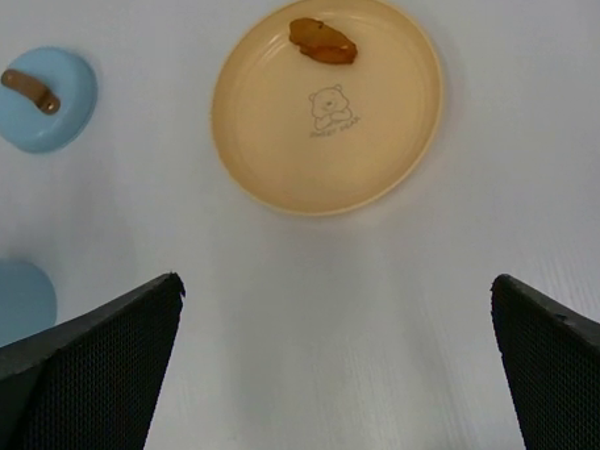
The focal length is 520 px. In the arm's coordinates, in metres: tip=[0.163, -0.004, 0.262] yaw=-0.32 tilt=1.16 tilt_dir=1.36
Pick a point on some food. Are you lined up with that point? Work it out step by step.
Food: at (320, 41)
Going straight down, the gripper lands at: (413, 325)
Gap right in the picture ≈ -0.072 m
Gap up in the picture ≈ 0.240 m
Picture right, in the arm's axes = (cos(yaw), sin(yaw)) = (cos(-0.32), sin(-0.32)) = (0.949, -0.315)
Picture up, in the arm's axes = (-sin(yaw), cos(yaw)) = (0.315, 0.949)
Move = gap right * picture right + gap up * picture up = -0.072 * (0.949, -0.315) + 0.240 * (0.315, 0.949) = (0.007, 0.250) m
Goal = tip + move = (0.163, -0.004) + (0.007, 0.250) = (0.170, 0.246) m
Length of the move = sqrt(0.007^2 + 0.250^2) = 0.250 m
Lined up (within 0.02 m)? 0.250 >= 0.02, so no
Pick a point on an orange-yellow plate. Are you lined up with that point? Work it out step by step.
Orange-yellow plate: at (316, 138)
Going straight down, the gripper lands at: (413, 325)
Gap right in the picture ≈ -0.078 m
Gap up in the picture ≈ 0.156 m
Picture right, in the arm's axes = (cos(yaw), sin(yaw)) = (cos(-0.32), sin(-0.32)) = (0.949, -0.315)
Picture up, in the arm's axes = (-sin(yaw), cos(yaw)) = (0.315, 0.949)
Move = gap right * picture right + gap up * picture up = -0.078 * (0.949, -0.315) + 0.156 * (0.315, 0.949) = (-0.025, 0.173) m
Goal = tip + move = (0.163, -0.004) + (-0.025, 0.173) = (0.138, 0.169) m
Length of the move = sqrt((-0.025)^2 + 0.173^2) = 0.175 m
Lined up (within 0.02 m)? 0.175 >= 0.02, so no
